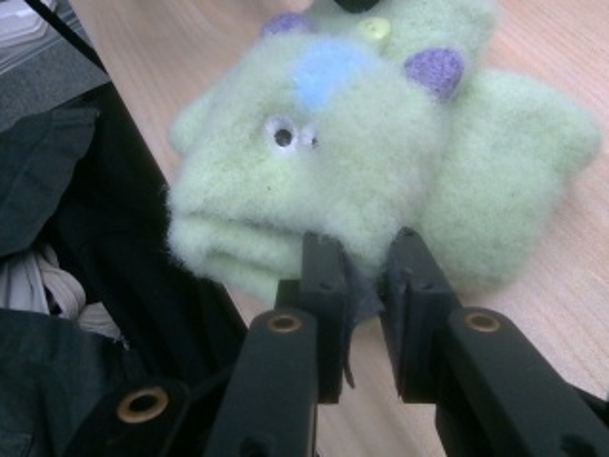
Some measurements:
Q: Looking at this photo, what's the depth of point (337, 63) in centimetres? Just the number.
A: 10.6
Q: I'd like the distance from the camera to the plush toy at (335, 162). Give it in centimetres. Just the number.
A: 10.3
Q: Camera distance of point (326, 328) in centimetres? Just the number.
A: 7.1
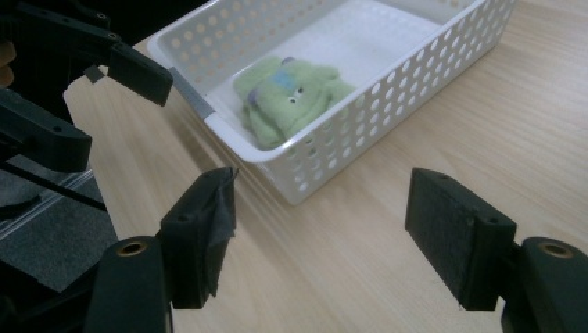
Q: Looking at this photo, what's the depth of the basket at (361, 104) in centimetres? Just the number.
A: 20.1
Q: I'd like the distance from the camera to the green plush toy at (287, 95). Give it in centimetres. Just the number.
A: 25.9
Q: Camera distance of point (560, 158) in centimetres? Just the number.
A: 22.2
